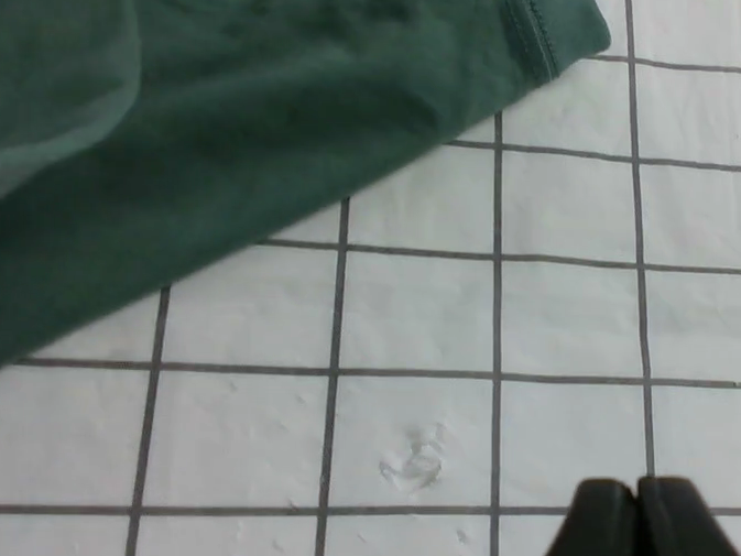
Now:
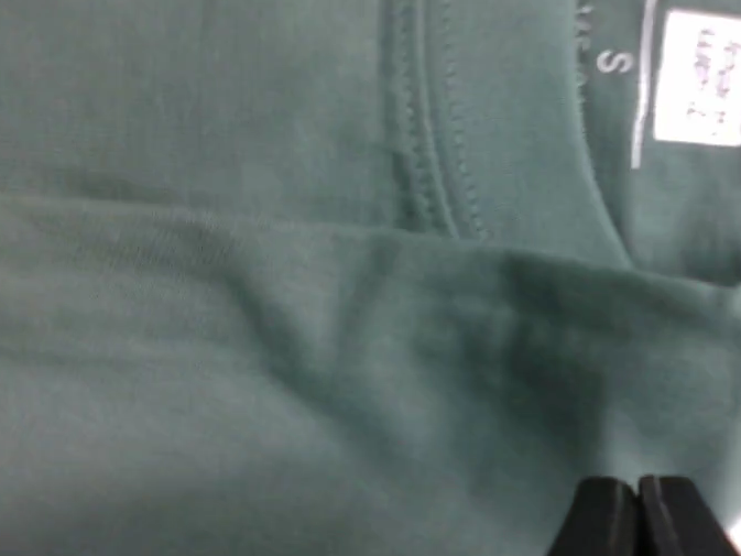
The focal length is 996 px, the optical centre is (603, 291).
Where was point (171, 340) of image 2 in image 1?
[214, 78]
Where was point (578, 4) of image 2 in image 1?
out of view
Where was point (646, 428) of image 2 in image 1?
[440, 93]
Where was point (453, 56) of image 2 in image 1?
out of view
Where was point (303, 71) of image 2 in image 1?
out of view
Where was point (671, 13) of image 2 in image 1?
out of view
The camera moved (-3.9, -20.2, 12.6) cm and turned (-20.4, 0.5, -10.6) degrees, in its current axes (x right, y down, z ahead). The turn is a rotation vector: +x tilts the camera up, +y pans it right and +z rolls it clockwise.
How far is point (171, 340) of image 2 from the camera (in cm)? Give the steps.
Match in image 1: (214, 78)
Lens distortion: small
Corrected for the turn = (214, 78) rotated by (20.4, -0.5, 10.6) degrees = (226, -431)
Shift in y = -431 - 340 = -771 px
Pixels from centre = -431 - 291 = -722 px
Depth = (focal length * move down - pixels from centre * move ahead) / shift = (996 * (-20.2) - (-722) * 12.6) / (-771) = (-20119.2 - (-9097.2)) / (-771) = -11022 / (-771) = 14.3 cm
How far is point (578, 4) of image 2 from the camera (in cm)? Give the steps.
Match in image 1: out of view, so can't triangulate
Estimated depth ~ 15.7 cm
